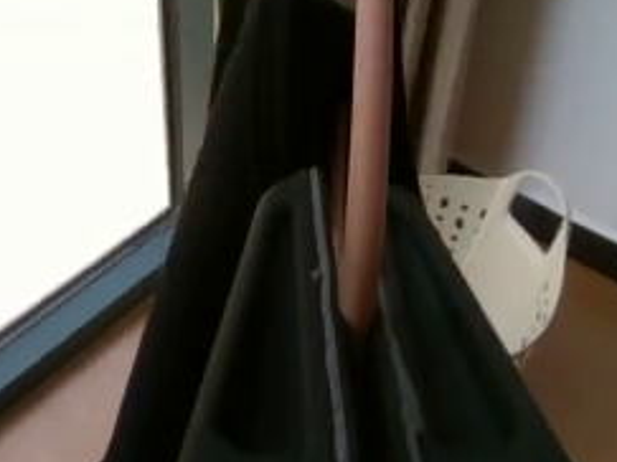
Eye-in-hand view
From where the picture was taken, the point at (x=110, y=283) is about 152 cm away.
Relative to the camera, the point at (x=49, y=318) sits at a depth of 146 cm.
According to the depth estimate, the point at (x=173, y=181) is 159 cm from the camera.
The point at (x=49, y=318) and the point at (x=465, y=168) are 84 cm apart.
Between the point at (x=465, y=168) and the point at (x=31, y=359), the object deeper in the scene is the point at (x=465, y=168).
